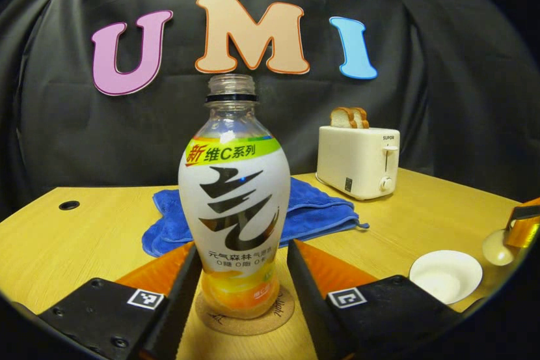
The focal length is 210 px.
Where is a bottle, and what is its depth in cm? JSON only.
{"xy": [233, 163], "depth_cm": 9.3}
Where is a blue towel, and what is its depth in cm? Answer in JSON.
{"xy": [322, 215], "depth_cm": 29.1}
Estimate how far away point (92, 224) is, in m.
0.272
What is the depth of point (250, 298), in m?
0.115
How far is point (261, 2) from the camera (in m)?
0.511
